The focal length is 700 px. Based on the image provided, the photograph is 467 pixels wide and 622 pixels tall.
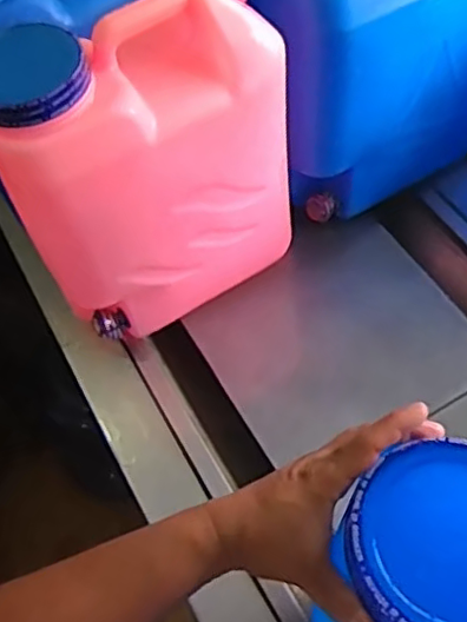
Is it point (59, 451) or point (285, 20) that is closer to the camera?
point (285, 20)

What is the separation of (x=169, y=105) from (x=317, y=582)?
1.572 ft

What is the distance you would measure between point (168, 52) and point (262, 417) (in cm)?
44.6

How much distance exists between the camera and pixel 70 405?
1.277 meters

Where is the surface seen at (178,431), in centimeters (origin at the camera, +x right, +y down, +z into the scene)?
(-7.0, 15.5, 89.3)

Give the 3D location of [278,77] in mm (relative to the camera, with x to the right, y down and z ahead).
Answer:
(48, -247, 738)

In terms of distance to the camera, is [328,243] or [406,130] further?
[328,243]

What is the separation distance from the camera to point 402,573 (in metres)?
0.392

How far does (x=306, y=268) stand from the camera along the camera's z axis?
1.002 metres

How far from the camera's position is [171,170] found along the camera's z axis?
71.7 cm

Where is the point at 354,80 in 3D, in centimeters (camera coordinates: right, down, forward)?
(13.7, -26.2, 79.7)

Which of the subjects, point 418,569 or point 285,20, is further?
point 285,20

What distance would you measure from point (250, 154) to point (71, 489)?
83.3 cm

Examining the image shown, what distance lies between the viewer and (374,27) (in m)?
0.760

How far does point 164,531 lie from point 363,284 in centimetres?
60.8

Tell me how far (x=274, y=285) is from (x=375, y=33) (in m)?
0.365

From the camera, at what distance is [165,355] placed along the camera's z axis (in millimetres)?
942

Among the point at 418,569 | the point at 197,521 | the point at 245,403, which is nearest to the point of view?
the point at 418,569

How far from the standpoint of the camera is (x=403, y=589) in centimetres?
38.8

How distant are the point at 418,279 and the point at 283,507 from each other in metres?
0.610

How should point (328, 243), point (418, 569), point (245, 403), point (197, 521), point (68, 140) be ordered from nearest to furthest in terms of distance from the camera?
point (418, 569) < point (197, 521) < point (68, 140) < point (245, 403) < point (328, 243)

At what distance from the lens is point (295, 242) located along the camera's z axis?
39.44 inches

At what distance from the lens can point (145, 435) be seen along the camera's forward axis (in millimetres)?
894
